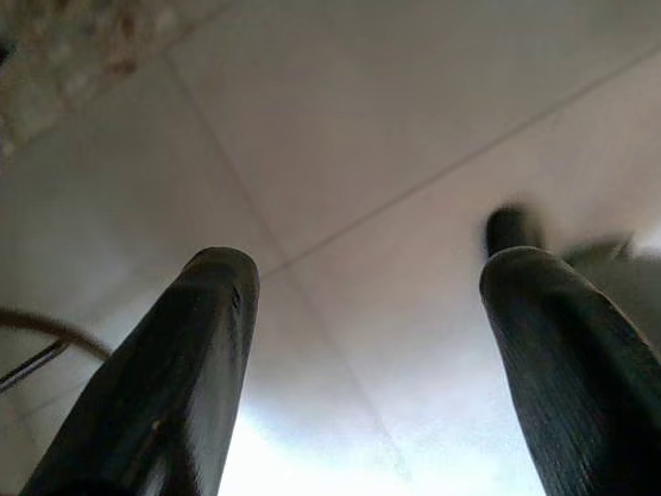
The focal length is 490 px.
Query: Estimate how far from the lens the spot at [303, 490] is.
(1) 102.0 centimeters (2) 69.3 centimeters
Result: (2) 69.3 centimeters
Query: distance from camera to the spot at [426, 324]?
(1) 15.5 centimeters (2) 62.5 centimeters (3) 39.3 centimeters (4) 24.6 centimeters
Result: (2) 62.5 centimeters
Query: What's the distance from my viewpoint to the spot at [73, 89]?
(1) 186.5 centimeters (2) 44.7 centimeters (3) 72.0 centimeters (4) 115.9 centimeters
Result: (3) 72.0 centimeters
Query: I want to know how far the spot at [389, 475] is from the spot at [73, 89].
(1) 140.2 centimeters (2) 530.7 centimeters (3) 72.1 centimeters (4) 272.8 centimeters
Result: (3) 72.1 centimeters
